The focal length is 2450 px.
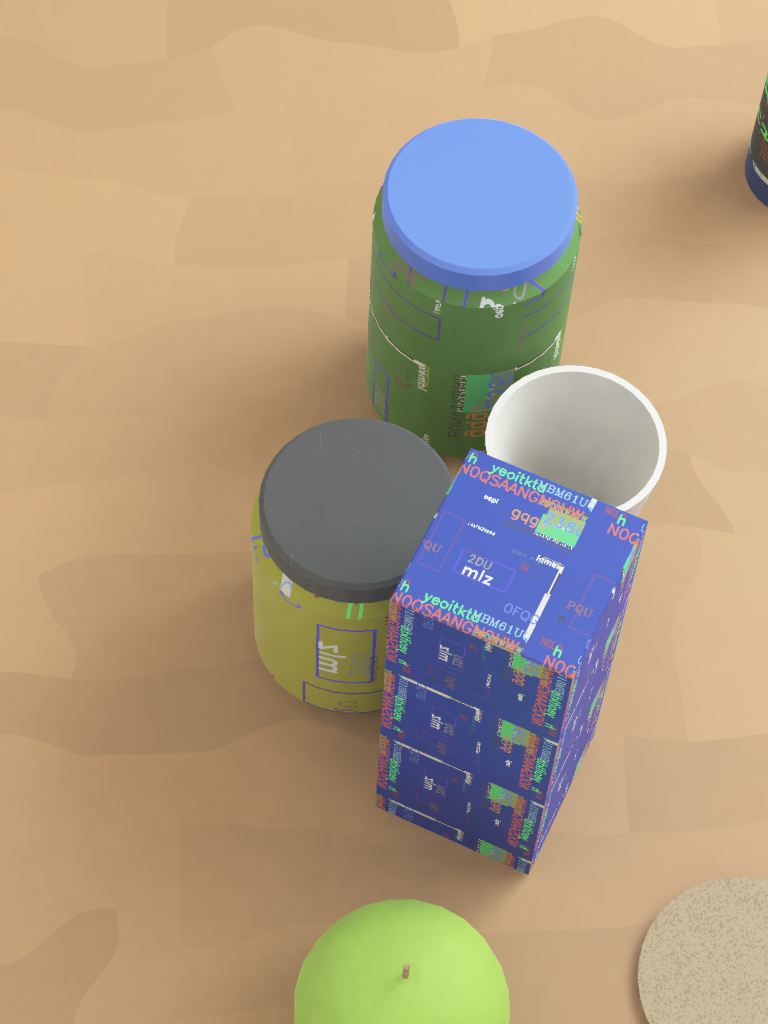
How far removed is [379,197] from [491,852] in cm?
27.8

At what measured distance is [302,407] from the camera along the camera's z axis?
1.13m

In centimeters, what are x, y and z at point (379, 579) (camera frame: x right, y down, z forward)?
(-0.2, 2.6, 95.6)

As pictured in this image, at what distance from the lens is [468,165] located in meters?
1.02

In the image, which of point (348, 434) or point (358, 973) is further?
point (348, 434)

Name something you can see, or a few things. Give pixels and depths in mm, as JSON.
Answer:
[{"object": "box", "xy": [501, 657], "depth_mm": 866}]

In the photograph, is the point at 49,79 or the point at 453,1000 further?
the point at 49,79

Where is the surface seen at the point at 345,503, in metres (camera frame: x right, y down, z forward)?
(-0.015, -0.003, 0.972)

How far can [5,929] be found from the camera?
1.00 m

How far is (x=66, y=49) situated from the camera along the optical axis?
4.032ft

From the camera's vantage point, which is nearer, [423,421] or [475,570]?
[475,570]

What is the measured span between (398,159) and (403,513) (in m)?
0.15

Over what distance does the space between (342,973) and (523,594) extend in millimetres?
166

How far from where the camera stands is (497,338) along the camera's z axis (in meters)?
1.03

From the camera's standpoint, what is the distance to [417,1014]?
91.0 centimetres

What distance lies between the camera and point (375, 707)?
104.3cm

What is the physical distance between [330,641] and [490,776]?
3.47 inches

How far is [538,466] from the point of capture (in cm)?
109.5
